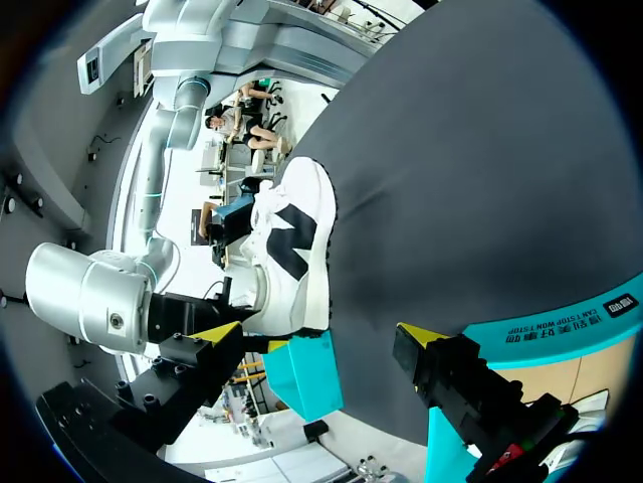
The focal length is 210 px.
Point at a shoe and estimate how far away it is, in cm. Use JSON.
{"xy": [284, 249], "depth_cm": 27.2}
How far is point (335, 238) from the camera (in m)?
0.575
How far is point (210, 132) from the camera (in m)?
3.343
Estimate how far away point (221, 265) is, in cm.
271.2
